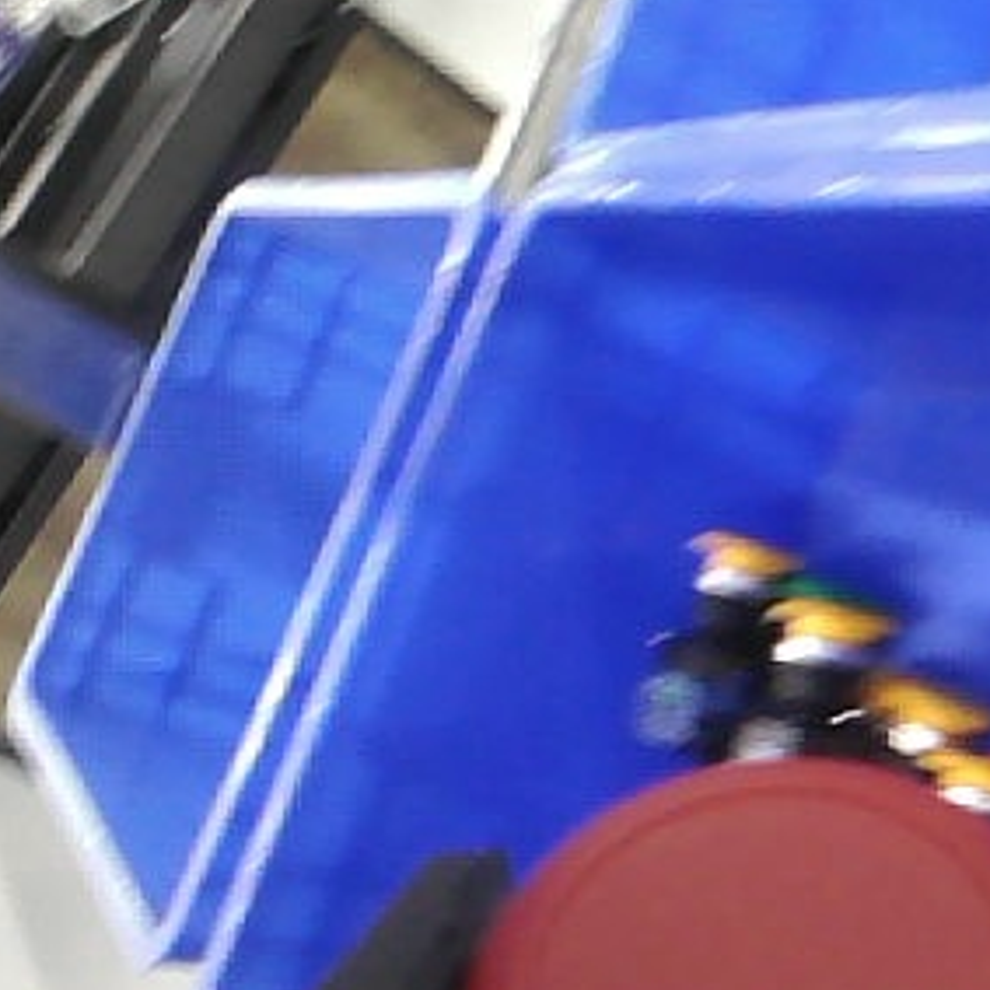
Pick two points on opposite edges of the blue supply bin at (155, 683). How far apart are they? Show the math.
Physical span: about 33.2 cm
Opposite edges: (91, 867), (347, 182)
Apparent span = sqrt((347 - 91)^2 + (867 - 182)^2) = 731 px
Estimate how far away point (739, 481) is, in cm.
66.4
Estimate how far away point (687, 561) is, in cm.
65.8
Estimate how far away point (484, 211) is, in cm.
65.6
